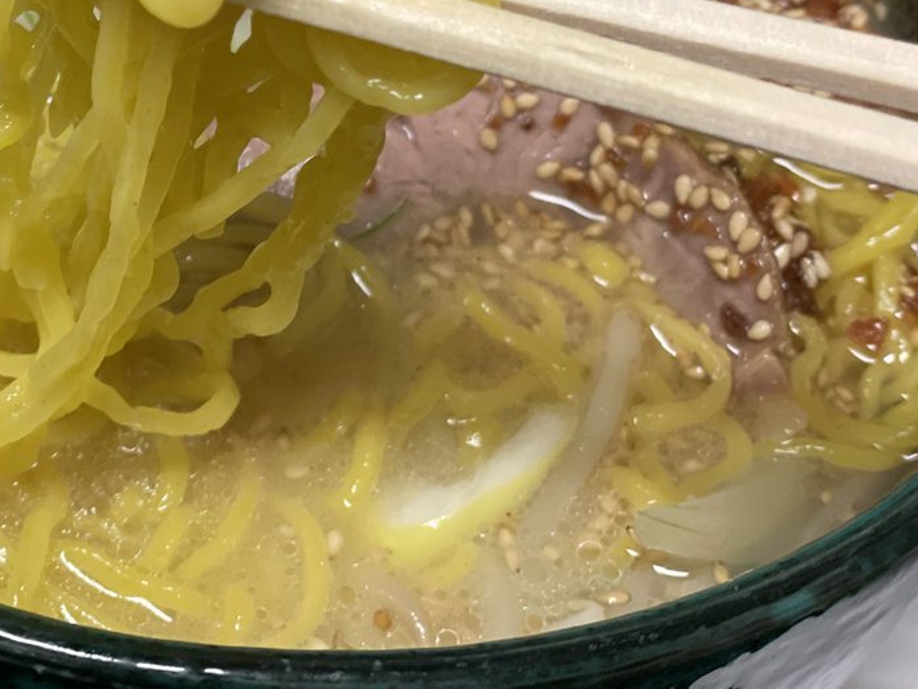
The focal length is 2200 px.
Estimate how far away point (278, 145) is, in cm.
23.6
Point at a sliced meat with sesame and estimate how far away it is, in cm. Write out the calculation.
Pixel: (610, 191)
Edge pixels: (396, 118), (782, 286)
Size in the image = sqrt((782 - 396)^2 + (286 - 118)^2) = 421 px
Real size: about 5.7 cm
Distance from the camera = focal length * real size / size in the image = 2200 * 5.7 / 421 = 29.8 cm
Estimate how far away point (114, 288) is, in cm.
24.0
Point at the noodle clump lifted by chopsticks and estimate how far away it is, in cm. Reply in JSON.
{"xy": [150, 92], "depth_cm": 23.1}
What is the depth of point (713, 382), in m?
0.279
